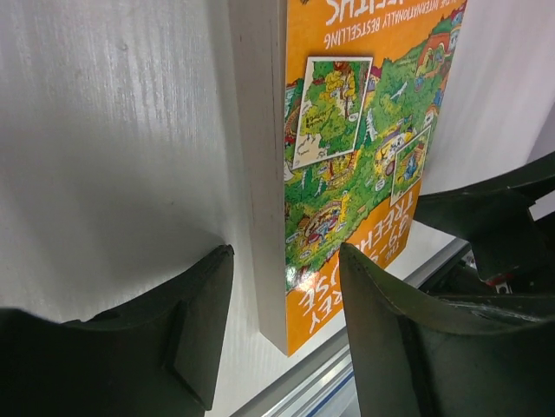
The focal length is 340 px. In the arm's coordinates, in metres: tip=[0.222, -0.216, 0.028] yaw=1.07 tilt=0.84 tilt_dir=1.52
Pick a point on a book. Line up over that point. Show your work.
Book: at (348, 148)
Going straight down, the gripper lands at: (284, 252)
Offset right in the picture: about 0.032 m
Offset up in the picture: about 0.042 m
Picture right, in the arm's axes = (cos(yaw), sin(yaw)) = (cos(1.07), sin(1.07)) = (0.480, 0.877)
Picture up, in the arm's axes = (-sin(yaw), cos(yaw)) = (-0.877, 0.480)
Move = offset right * picture right + offset up * picture up = 0.032 * (0.480, 0.877) + 0.042 * (-0.877, 0.480) = (-0.021, 0.048) m
New position = tip + move = (0.222, -0.216) + (-0.021, 0.048) = (0.201, -0.168) m
Distance to move = sqrt((-0.021)^2 + 0.048^2) = 0.052 m
Lined up to begin with (within 0.02 m)? 0.052 >= 0.02, so no
